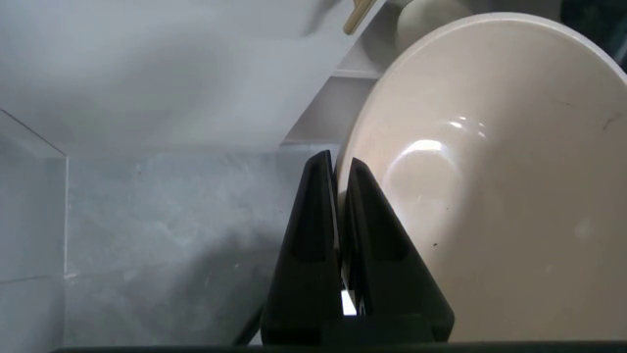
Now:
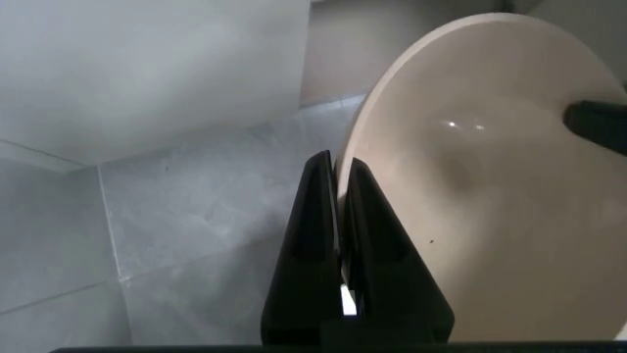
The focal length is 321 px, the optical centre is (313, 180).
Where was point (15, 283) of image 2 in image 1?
out of view
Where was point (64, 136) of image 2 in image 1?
[75, 129]
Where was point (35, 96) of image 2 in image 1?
[86, 96]
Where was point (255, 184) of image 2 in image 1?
[221, 203]
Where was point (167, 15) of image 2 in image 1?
[232, 67]
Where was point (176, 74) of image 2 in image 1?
[207, 103]
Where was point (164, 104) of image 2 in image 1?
[179, 121]
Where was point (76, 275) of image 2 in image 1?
[31, 264]
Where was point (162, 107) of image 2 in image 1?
[176, 123]
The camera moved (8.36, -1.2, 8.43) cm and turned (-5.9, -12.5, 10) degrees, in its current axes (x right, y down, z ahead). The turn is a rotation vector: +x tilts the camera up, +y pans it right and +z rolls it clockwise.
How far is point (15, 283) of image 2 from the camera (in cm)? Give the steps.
Match in image 1: out of view, so can't triangulate
Depth by eye ≈ 39.9 cm
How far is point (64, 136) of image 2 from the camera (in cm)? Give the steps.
Match in image 1: (75, 129)
Lens distortion: small
With the camera's turn undone = (75, 129) rotated by (5.9, 12.5, -10) degrees = (160, 135)
Disparity in x = 160 - 64 = 96 px
Pixels from centre = 160 - 313 = -153 px
Depth = (focal length · move right - pixels from centre · move ahead) / disparity = (321 · 8.36 - (-153) · 8.43) / 96 = (2683.56 - (-1289.79)) / 96 = 3973.35 / 96 = 41.4 cm
